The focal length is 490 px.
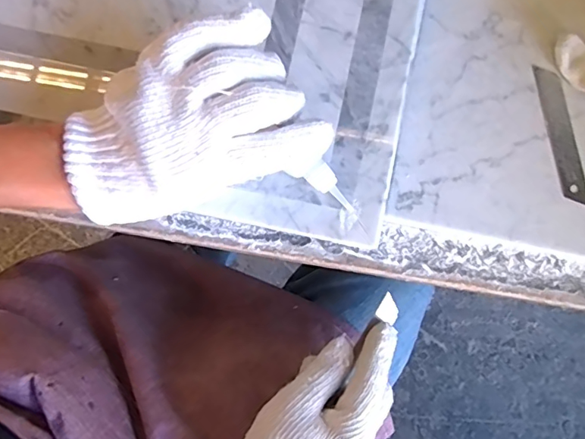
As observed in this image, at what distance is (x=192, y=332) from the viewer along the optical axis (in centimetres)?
44.8

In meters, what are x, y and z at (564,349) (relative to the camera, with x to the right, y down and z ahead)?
(0.599, 0.287, 1.058)

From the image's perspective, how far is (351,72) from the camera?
1.100ft

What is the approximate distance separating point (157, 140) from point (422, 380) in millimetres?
957

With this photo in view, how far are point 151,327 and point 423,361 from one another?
30.74 inches

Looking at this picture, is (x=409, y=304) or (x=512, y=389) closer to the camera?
(x=409, y=304)

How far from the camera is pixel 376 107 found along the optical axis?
0.331 meters

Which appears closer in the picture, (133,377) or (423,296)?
(133,377)

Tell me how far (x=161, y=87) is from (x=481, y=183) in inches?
8.48

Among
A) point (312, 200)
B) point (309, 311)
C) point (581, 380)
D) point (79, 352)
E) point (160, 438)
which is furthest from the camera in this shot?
point (581, 380)

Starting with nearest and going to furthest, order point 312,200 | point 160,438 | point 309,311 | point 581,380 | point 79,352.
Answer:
point 312,200 < point 160,438 < point 79,352 < point 309,311 < point 581,380

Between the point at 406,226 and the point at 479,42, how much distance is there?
0.144 m

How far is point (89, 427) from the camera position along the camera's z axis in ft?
1.136

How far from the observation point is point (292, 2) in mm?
346

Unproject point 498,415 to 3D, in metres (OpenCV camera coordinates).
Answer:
(0.441, 0.419, 1.035)

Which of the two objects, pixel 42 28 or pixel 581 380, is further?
pixel 581 380

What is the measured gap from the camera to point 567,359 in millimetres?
1053

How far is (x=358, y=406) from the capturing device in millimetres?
330

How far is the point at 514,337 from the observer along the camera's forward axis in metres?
1.067

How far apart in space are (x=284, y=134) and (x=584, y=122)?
22.2 cm

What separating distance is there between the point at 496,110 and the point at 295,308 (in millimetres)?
242

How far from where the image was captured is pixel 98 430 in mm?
350

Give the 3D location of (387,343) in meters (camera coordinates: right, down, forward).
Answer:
(0.068, 0.088, 0.348)
